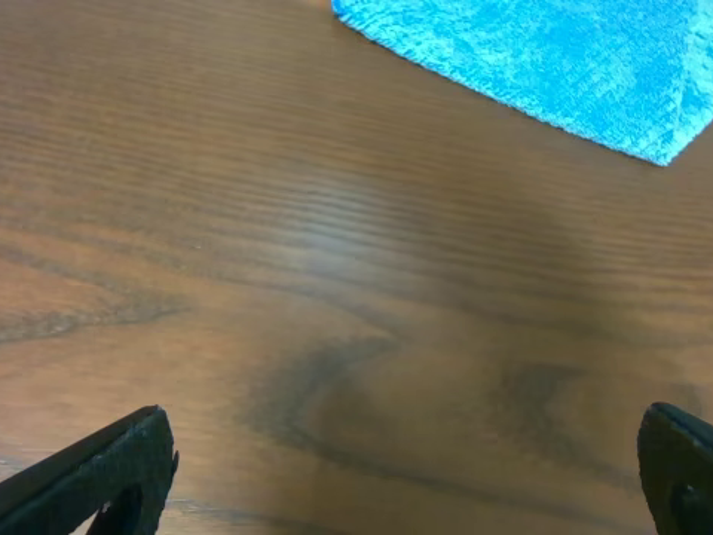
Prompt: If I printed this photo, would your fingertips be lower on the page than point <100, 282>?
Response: yes

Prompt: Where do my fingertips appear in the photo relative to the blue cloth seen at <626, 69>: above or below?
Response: below

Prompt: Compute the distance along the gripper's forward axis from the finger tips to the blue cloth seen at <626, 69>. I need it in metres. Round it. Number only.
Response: 0.21

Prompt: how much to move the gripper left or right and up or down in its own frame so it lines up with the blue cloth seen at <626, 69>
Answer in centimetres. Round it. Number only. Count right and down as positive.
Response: 12, -6

